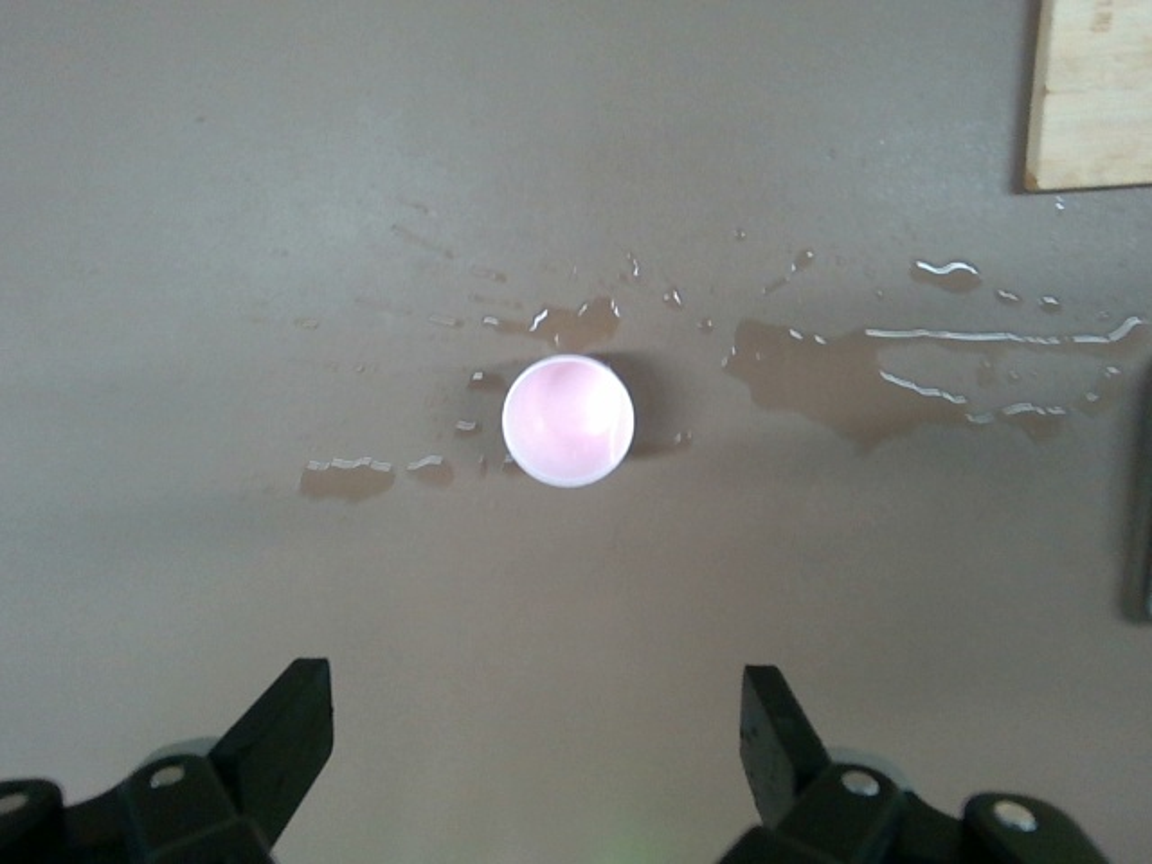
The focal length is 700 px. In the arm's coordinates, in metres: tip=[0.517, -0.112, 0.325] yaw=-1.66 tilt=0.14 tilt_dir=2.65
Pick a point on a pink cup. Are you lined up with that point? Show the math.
Pink cup: pixel (569, 422)
Where the gripper would land: (588, 447)
Gap right in the picture ≈ -0.011 m
Gap up in the picture ≈ 0.014 m
Picture right, in the arm's axes = (cos(yaw), sin(yaw)) = (cos(-1.66), sin(-1.66)) = (-0.089, -0.996)
Picture up, in the arm's axes = (-sin(yaw), cos(yaw)) = (0.996, -0.089)
Move = gap right × picture right + gap up × picture up = -0.011 × (-0.089, -0.996) + 0.014 × (0.996, -0.089) = (0.015, 0.010) m
Goal = tip + move = (0.517, -0.112) + (0.015, 0.010) = (0.532, -0.102) m
Length of the move = √(0.015² + 0.010²) = 0.018 m
Lined up (within 0.02 m)? 0.018 < 0.02, so yes
